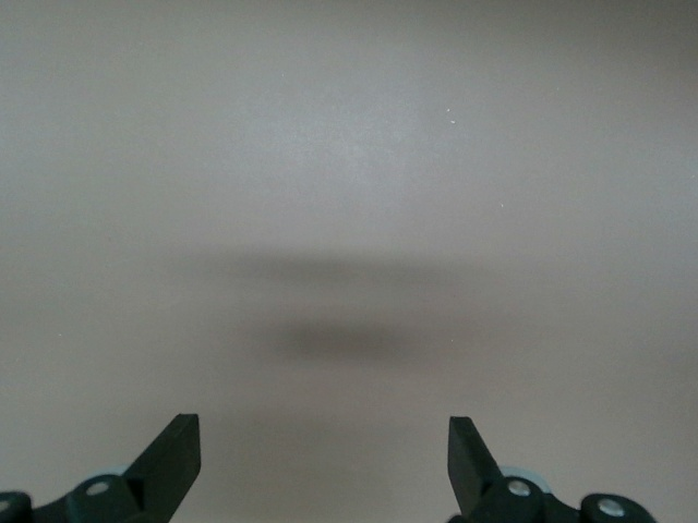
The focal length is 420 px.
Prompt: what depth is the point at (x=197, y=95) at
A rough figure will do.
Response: 0.43 m.

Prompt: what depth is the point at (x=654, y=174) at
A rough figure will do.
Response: 0.45 m.

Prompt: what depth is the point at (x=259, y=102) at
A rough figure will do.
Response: 0.44 m.

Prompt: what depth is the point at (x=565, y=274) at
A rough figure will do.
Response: 0.47 m.

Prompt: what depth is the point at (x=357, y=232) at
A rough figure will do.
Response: 0.46 m.

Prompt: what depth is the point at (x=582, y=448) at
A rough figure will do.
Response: 0.50 m.

